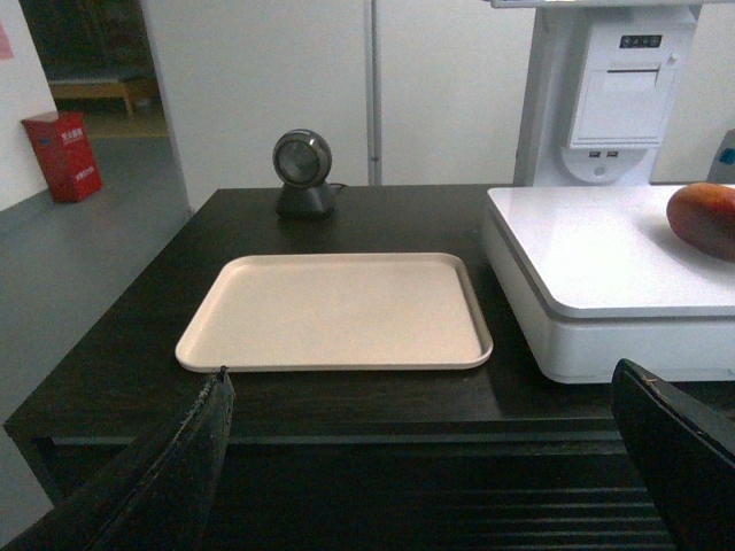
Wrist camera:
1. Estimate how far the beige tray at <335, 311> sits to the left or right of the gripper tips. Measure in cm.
Probably 5.4 cm to the left.
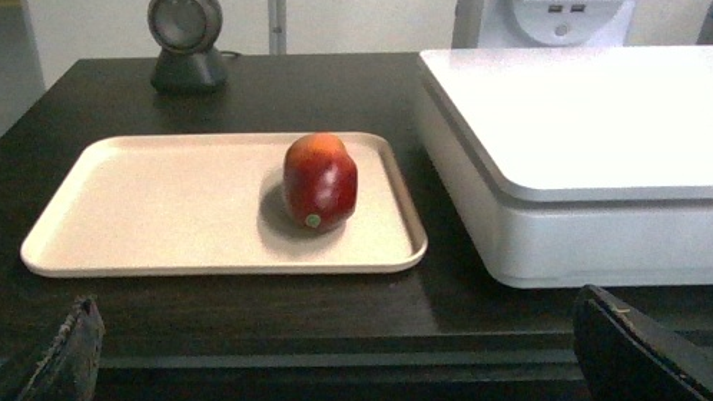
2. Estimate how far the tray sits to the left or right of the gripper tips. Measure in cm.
Probably 10.2 cm to the left.
